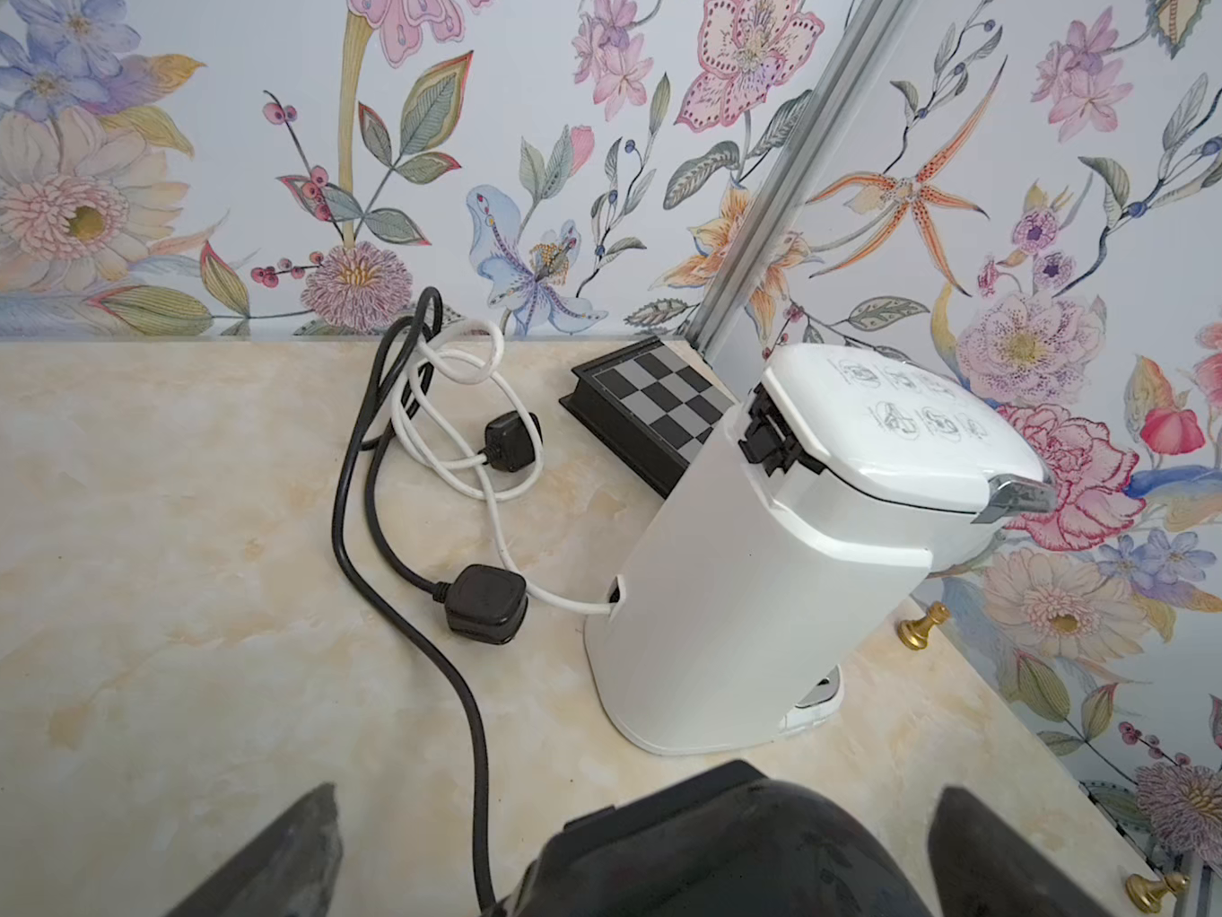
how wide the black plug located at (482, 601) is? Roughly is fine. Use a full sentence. The true width of the black plug located at (482, 601) is 5cm.
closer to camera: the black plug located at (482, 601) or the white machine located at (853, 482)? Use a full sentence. For the black plug located at (482, 601) versus the white machine located at (853, 482), closer to the camera is the white machine.
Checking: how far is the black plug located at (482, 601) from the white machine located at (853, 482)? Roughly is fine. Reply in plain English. Straight-line distance, the black plug located at (482, 601) to the white machine located at (853, 482): 22cm.
